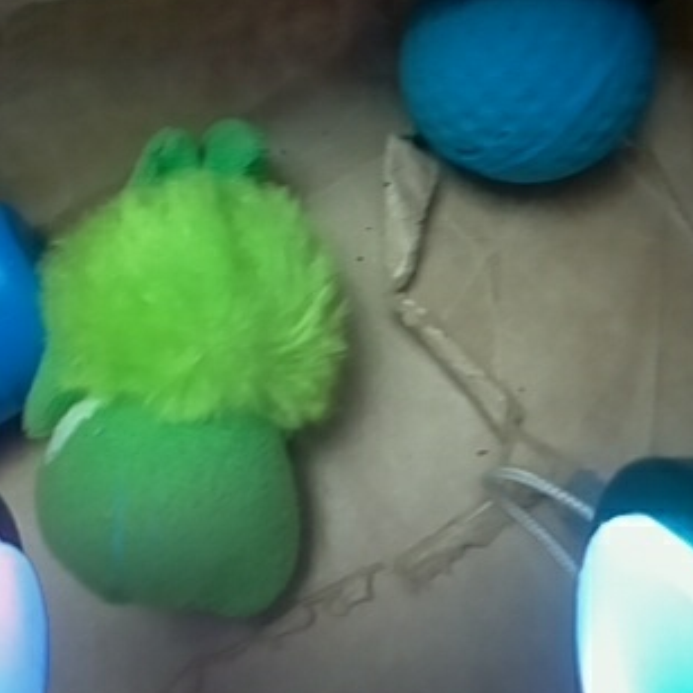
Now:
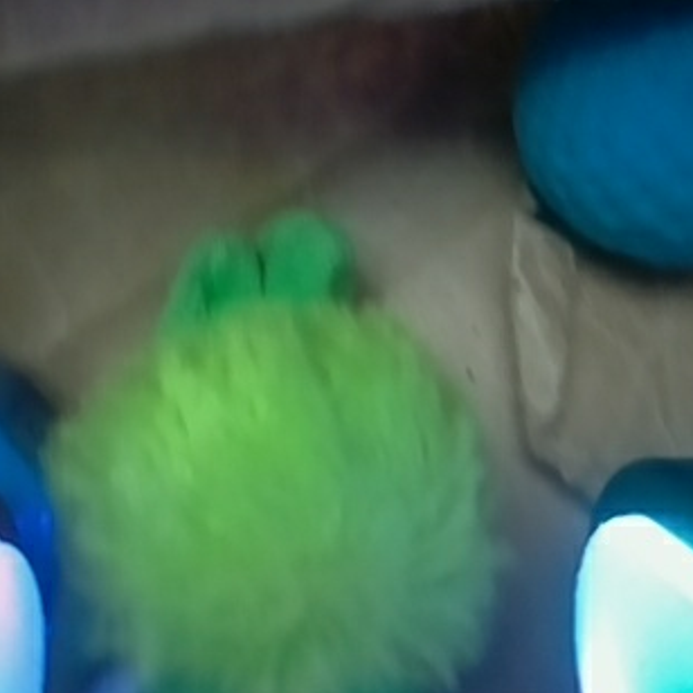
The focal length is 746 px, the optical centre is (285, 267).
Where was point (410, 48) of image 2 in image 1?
[340, 19]
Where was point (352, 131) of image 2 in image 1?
[292, 77]
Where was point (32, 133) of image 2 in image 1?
[57, 51]
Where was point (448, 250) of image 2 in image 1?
[354, 167]
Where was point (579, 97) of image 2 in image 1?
[429, 48]
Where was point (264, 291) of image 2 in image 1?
[200, 167]
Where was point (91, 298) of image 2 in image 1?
[90, 178]
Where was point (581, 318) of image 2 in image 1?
[444, 221]
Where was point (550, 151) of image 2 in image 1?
[413, 88]
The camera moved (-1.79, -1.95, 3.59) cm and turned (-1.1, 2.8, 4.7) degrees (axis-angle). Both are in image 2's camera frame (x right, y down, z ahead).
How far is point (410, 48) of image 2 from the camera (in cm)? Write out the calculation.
In image 1: (340, 19)
Lens distortion: small
With the camera's turn undone = (340, 19) rotated by (1.1, -2.8, -4.7) degrees = (283, 1)
Disparity in x = 283 - 410 = -127 px
Pixels from centre = 283 - 285 = -2 px
Depth = (focal length * move right - pixels from centre * move ahead) / disparity = (746 * (-1.79) - (-2) * 3.59) / (-127) = (-1335.34 - (-7.18)) / (-127) = -1328.16 / (-127) = 10.5 cm
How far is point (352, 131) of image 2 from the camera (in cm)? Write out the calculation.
In image 1: (292, 77)
Lens distortion: small
With the camera's turn undone = (292, 77) rotated by (1.1, -2.8, -4.7) degrees = (239, 63)
Disparity in x = 239 - 352 = -113 px
Pixels from centre = 239 - 285 = -46 px
Depth = (focal length * move right - pixels from centre * move ahead) / disparity = (746 * (-1.79) - (-46) * 3.59) / (-113) = (-1335.34 - (-165.14)) / (-113) = -1170.2 / (-113) = 10.4 cm
